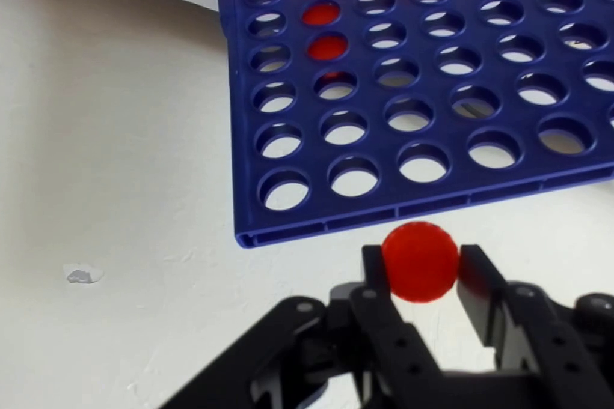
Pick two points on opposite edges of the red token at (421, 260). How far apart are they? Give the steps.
Physical size ≈ 2.9 cm
Endpoints: (413, 222), (431, 301)
Size in the image = √((431 - 413)² + (301 - 222)²) = 81 px
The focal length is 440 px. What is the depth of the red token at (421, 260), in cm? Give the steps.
Distance = focal length × physical size / size in the image = 440 × 2.9 / 81 = 15.8 cm
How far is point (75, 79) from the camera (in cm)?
32.7
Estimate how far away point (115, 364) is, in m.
0.256
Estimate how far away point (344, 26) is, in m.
0.259
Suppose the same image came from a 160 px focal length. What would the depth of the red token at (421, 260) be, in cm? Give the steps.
Distance = focal length × physical size / size in the image = 160 × 2.9 / 81 = 5.7 cm
